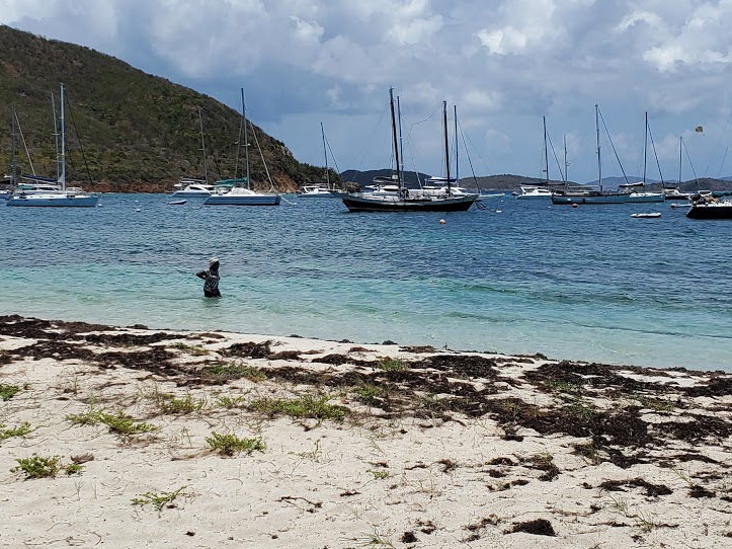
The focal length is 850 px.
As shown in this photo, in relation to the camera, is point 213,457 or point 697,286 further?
point 697,286

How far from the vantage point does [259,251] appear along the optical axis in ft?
128

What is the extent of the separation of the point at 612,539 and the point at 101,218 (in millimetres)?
64670

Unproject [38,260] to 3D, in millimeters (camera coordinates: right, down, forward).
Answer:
(-12964, -543, 32949)

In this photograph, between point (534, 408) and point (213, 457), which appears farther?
point (534, 408)

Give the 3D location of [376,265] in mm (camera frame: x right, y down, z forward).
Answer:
(310, -386, 33131)

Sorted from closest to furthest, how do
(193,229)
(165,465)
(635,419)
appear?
(165,465) < (635,419) < (193,229)

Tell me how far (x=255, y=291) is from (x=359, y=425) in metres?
15.7

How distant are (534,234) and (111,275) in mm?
33613

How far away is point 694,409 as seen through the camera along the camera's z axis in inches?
400

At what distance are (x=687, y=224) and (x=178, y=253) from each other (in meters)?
47.6

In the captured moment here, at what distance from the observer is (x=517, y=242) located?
156ft

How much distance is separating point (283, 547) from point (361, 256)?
31.3 meters

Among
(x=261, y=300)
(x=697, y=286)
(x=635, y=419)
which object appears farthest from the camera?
(x=697, y=286)

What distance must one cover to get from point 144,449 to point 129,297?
15181mm

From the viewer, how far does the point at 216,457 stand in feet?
25.5

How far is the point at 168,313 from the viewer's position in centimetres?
1953

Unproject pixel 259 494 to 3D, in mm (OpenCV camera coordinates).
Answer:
(-860, 1722, 6907)

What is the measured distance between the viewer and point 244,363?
12.4 meters

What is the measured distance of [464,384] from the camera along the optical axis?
11265mm

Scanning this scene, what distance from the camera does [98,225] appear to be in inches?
2266

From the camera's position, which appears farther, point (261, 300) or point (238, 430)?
point (261, 300)

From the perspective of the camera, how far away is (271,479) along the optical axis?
23.8 ft
